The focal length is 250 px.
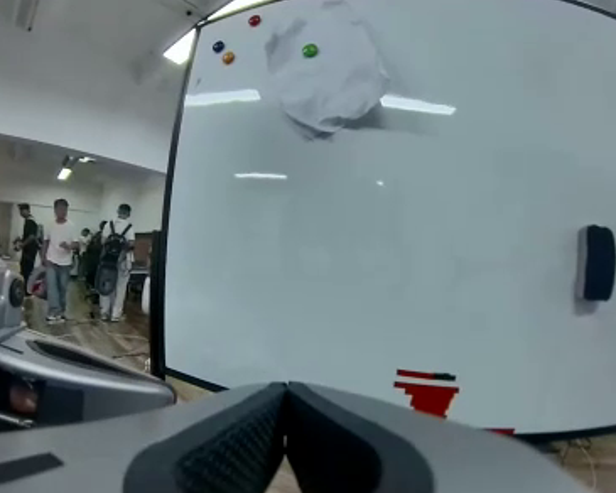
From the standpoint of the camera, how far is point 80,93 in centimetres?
201.5

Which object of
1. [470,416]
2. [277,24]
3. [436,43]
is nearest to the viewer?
[470,416]

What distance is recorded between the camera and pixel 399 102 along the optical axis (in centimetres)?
39.8

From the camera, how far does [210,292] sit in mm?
474

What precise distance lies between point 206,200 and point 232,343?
0.291m

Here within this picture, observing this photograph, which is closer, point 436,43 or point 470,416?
point 470,416

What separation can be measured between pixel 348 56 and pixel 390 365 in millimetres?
529

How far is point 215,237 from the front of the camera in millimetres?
476

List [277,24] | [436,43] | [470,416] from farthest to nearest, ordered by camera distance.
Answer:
[277,24], [436,43], [470,416]

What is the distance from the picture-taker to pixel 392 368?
0.375 metres

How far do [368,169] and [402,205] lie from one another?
0.079m

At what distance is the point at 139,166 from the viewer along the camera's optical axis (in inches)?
112.79

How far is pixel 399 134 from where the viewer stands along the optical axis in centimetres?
39.6

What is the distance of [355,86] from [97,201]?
16.575 feet

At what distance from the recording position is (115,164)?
2705mm

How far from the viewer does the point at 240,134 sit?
474 mm

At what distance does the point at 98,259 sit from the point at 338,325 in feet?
14.255

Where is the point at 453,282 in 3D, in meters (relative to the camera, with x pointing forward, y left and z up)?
(0.362, -0.221, -0.053)

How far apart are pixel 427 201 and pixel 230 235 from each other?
348mm

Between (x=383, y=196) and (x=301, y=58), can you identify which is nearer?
(x=383, y=196)

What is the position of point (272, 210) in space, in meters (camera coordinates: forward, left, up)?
(0.446, 0.062, 0.065)

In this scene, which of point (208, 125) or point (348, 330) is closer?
point (348, 330)

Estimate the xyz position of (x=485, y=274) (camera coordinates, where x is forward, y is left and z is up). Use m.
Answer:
(0.349, -0.270, -0.040)
